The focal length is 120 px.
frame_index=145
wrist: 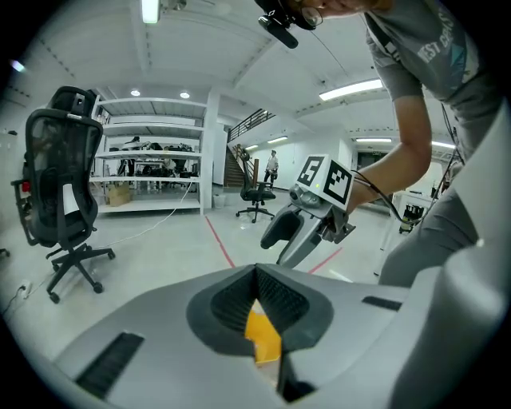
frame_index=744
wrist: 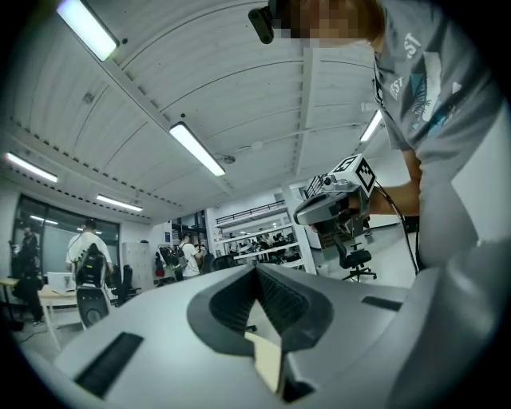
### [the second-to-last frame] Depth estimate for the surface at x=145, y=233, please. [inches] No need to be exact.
44 inches

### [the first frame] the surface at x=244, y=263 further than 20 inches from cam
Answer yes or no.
Yes

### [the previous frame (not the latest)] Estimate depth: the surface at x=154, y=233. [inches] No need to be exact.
47 inches

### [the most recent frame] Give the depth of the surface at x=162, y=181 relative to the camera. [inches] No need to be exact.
94 inches

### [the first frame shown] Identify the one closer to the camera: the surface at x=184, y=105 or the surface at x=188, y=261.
The surface at x=188, y=261

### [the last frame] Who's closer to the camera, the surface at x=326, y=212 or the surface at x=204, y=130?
The surface at x=326, y=212

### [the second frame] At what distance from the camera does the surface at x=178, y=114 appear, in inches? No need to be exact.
49 inches

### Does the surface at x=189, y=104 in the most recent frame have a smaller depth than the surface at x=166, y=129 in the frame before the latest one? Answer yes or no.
Yes

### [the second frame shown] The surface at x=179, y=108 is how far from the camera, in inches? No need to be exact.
46 inches

